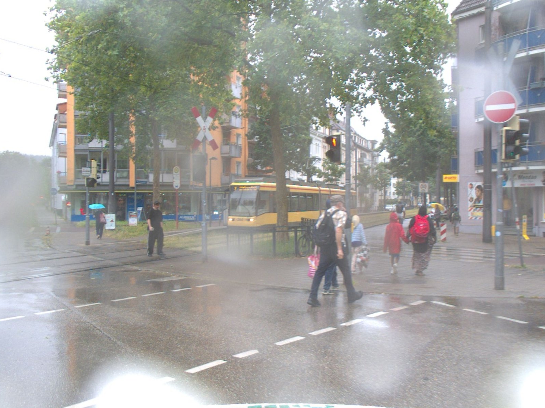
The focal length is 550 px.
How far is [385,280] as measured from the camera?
12.2 meters

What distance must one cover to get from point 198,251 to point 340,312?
500 inches

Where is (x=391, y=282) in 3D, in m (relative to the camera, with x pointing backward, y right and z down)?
(-11.56, 2.49, 1.57)

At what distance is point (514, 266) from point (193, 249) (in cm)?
1152

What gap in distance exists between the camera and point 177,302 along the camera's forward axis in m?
9.38

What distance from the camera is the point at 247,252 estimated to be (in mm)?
17888

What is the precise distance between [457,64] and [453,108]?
0.81m

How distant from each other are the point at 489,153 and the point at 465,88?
1.31 meters

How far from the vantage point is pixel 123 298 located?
32.4ft

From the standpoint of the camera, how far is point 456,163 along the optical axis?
433 inches

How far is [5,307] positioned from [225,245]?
1666 centimetres

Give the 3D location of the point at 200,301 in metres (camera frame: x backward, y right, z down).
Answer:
(-9.40, -1.23, 1.60)

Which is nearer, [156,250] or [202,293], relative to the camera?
[202,293]

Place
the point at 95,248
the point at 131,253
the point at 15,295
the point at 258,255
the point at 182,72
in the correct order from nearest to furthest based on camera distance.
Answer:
the point at 182,72 < the point at 258,255 < the point at 131,253 < the point at 95,248 < the point at 15,295

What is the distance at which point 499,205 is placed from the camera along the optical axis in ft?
99.3

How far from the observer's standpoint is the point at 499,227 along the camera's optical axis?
30.2m

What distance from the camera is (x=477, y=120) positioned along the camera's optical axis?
10.7 meters

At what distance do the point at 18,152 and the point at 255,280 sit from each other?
25475mm

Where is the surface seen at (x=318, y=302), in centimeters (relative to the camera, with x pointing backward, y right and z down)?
(-875, 73, 149)

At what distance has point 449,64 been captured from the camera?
35.2ft

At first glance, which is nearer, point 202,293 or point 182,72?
point 202,293

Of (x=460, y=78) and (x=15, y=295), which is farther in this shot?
(x=15, y=295)

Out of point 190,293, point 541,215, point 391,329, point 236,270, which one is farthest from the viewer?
point 541,215
